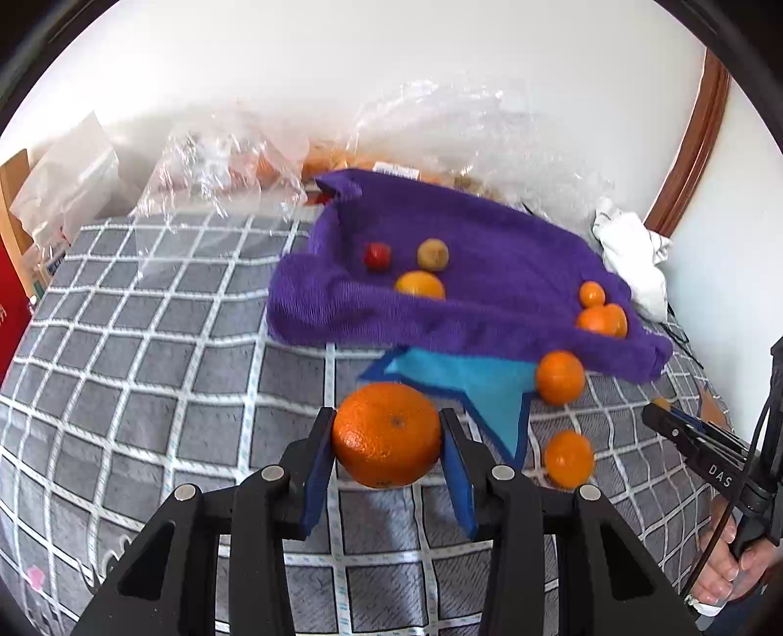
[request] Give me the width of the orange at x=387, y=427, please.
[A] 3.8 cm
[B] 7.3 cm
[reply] [A] 3.8 cm
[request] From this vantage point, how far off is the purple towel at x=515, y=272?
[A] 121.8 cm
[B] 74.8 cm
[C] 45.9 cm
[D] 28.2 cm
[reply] [D] 28.2 cm
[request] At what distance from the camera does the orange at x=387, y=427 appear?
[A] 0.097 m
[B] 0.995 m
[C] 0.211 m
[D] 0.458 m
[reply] [A] 0.097 m
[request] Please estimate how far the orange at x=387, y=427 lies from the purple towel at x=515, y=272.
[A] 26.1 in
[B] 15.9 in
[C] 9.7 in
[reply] [C] 9.7 in
